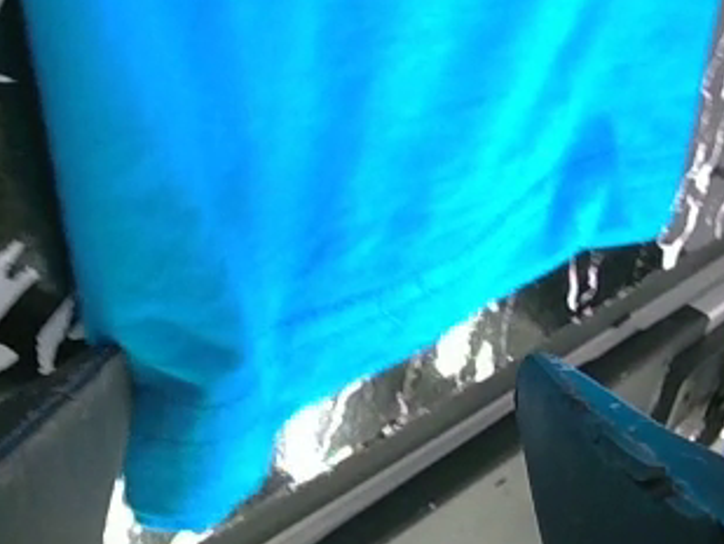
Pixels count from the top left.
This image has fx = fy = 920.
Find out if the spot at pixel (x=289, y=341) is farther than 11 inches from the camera no
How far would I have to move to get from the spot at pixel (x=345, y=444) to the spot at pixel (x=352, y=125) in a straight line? roughly 3.6 inches
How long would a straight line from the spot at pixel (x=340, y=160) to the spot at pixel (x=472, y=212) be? roughly 1.6 inches
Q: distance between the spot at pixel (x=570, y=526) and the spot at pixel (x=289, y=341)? roughly 2.6 inches
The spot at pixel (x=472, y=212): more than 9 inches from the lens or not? no
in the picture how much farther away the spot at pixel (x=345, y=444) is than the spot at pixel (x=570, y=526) roughly 3.9 inches
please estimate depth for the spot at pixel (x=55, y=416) roughly 4.4 inches
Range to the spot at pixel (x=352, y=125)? roughly 6.1 inches
